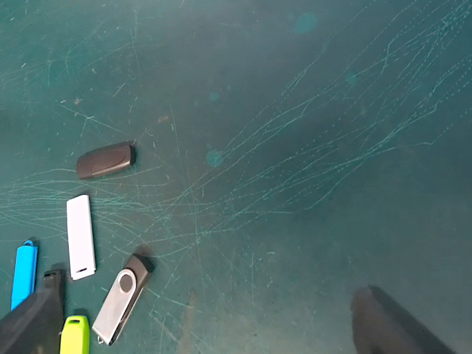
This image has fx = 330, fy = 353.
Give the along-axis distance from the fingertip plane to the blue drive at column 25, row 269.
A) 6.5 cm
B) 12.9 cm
B) 12.9 cm
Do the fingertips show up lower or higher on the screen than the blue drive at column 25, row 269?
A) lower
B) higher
A) lower
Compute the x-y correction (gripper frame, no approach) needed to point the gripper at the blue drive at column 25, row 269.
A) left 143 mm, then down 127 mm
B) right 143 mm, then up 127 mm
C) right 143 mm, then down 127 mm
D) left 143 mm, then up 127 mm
A) left 143 mm, then down 127 mm
